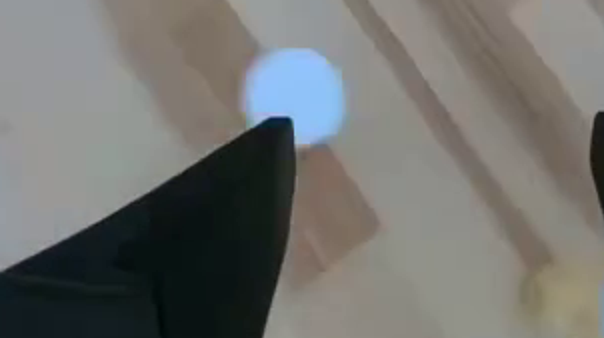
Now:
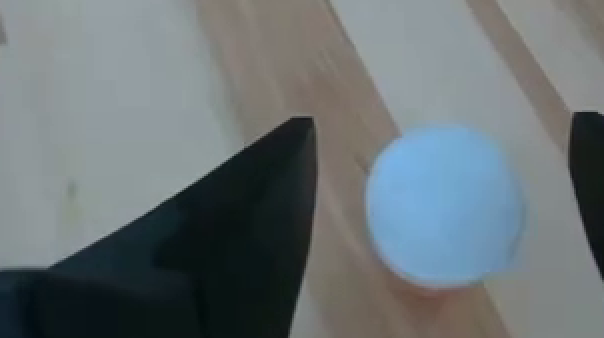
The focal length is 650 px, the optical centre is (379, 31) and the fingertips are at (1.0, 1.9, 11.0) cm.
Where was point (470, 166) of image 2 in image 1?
[321, 79]
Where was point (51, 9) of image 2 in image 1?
out of view
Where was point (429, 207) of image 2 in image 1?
[288, 102]
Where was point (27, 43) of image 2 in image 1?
out of view
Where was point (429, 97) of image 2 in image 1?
[282, 22]
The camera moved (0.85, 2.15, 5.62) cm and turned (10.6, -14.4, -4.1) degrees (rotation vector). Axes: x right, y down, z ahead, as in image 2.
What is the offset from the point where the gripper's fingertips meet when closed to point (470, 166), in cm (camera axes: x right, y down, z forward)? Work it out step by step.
Match in image 1: (321, 79)
Lens distortion: small
Corrected for the turn = (321, 79) rotated by (-10.6, 14.4, 4.1) degrees = (479, 206)
Shift in y = 206 - 166 = 40 px
Pixels from centre = 206 - 31 = 175 px
Depth = (focal length × move down - pixels from centre × move ahead) / shift = (650 × 2.15 - 175 × 5.62) / 40 = (1397.5 - 983.5) / 40 = 414 / 40 = 10.3 cm
Right of the camera = (x - centre x) × depth / focal length = (470 - 379) × 10.3 / 650 = 1.4 cm
Down from the camera = (y - centre y) × depth / focal length = (166 - 31) × 10.3 / 650 = 2.1 cm
Offset = (right, down, depth) - fingertips = (1.4, 2.1, 10.3) - (1.0, 1.9, 11.0) = (0.4, 0.2, -0.7) cm
Between the fingers? yes
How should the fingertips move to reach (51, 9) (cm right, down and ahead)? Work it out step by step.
Match in image 1: out of view, so can't triangulate
Depth ≈ 19.5 cm
Right of the camera = (x - centre x) × depth / focal length = (51 - 379) × 19.5 / 650 = -9.8 cm
Down from the camera = (y - centre y) × depth / focal length = (9 - 31) × 19.5 / 650 = -0.7 cm
Offset = (right, down, depth) - fingertips = (-9.8, -0.7, 19.5) - (1.0, 1.9, 11.0) = (-10.8, -2.6, 8.5) cm
Between the fingers? no
